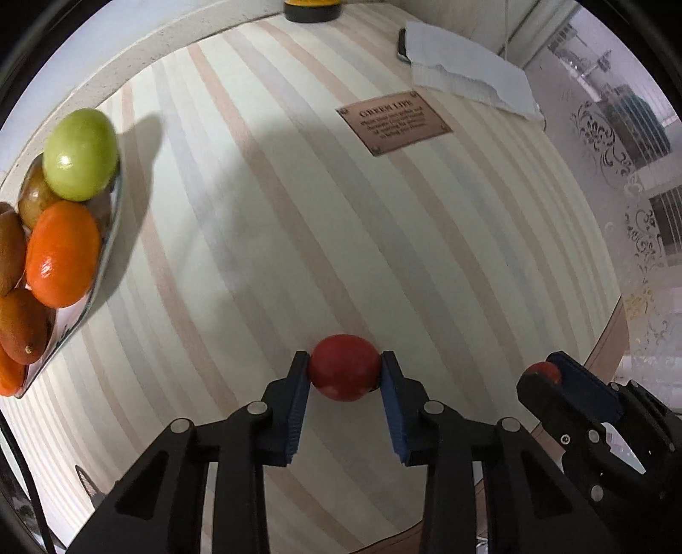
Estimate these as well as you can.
Query: Camera distance of the spot at pixel x=448, y=344 in centimeters?
Result: Around 14.8 cm.
Query: Judge whether the spot at pixel x=268, y=443 lies more than 2.8 cm away from the camera.
Result: yep
Query: Of the spot at pixel x=294, y=413 and the spot at pixel x=288, y=338, which one is farther from the camera?
Result: It would be the spot at pixel x=288, y=338.
